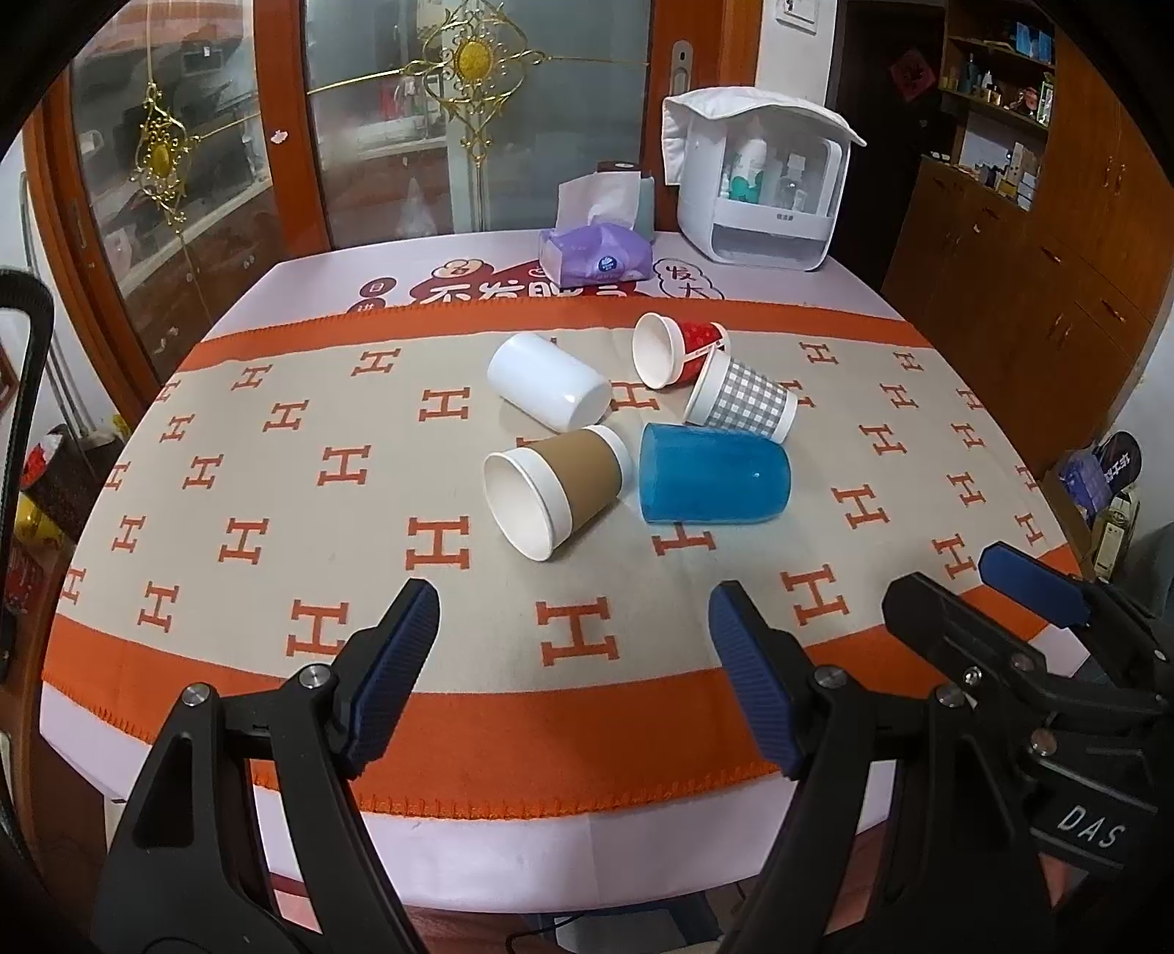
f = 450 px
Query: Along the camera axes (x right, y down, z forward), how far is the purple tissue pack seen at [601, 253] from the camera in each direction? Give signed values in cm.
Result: (3.4, -28.0, 56.0)
